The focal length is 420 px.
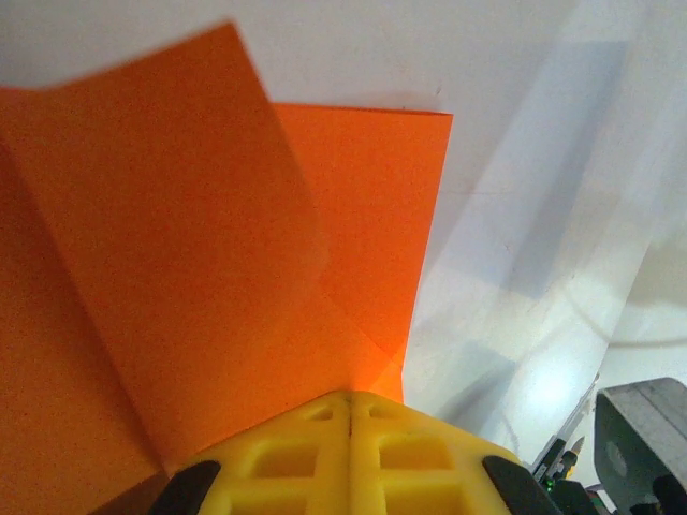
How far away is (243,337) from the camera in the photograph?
6.4 cm

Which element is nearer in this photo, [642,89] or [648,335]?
[642,89]

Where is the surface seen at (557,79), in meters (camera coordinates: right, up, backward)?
(0.063, 0.052, -0.124)

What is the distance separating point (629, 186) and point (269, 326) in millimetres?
304

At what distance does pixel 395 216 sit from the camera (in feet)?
0.265

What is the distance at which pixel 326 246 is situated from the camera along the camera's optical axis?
70mm

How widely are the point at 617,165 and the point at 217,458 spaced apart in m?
0.251

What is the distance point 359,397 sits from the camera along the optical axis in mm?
86

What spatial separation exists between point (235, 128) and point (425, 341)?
8.4cm

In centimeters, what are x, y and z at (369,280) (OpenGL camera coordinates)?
(0.5, -0.5, -8.2)

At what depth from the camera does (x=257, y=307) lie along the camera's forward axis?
0.209 feet

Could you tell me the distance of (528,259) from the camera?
16.3 centimetres

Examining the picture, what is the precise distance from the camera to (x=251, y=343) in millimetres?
66

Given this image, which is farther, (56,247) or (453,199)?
(453,199)

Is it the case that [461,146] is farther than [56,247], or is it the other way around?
[461,146]

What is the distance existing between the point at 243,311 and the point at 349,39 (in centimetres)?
4.3

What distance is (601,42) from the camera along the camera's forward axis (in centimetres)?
14.3

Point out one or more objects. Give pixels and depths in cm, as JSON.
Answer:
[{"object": "white table", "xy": [537, 129], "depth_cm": 12.5}, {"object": "folded orange paper", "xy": [183, 279], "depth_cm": 5.3}]
